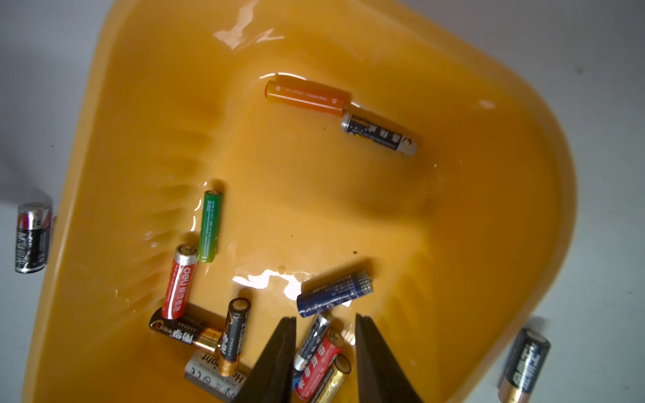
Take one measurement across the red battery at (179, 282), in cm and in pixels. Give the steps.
True span ≈ 4.9 cm
Edge pixels: (171, 319), (188, 244)
Span in pixels = √((188 − 171)² + (319 − 244)²) = 77 px
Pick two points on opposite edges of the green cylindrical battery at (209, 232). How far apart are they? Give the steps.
True span ≈ 4.4 cm
Edge pixels: (206, 262), (214, 191)
Span in pixels = √((214 − 206)² + (262 − 191)²) = 71 px
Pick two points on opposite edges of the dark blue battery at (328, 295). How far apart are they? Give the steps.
True span ≈ 4.9 cm
Edge pixels: (297, 308), (372, 279)
Span in pixels = √((372 − 297)² + (308 − 279)²) = 80 px
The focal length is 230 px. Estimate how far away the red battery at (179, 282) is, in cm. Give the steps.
Distance from the camera = focal length × true span / span in pixels = 230 × 4.9 / 77 = 14.6 cm
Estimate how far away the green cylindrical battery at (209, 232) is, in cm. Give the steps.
Distance from the camera = focal length × true span / span in pixels = 230 × 4.4 / 71 = 14.3 cm
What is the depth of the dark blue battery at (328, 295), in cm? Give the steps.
Distance from the camera = focal length × true span / span in pixels = 230 × 4.9 / 80 = 14.1 cm
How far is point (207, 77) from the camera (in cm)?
10.8
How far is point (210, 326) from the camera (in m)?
0.16
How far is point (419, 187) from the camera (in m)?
0.13
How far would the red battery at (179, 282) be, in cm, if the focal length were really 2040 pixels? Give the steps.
Distance from the camera = focal length × true span / span in pixels = 2040 × 4.9 / 77 = 129.8 cm
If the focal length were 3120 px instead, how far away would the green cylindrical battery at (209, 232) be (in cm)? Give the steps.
Distance from the camera = focal length × true span / span in pixels = 3120 × 4.4 / 71 = 193.4 cm
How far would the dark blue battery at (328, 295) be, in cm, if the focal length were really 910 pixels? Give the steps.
Distance from the camera = focal length × true span / span in pixels = 910 × 4.9 / 80 = 55.7 cm
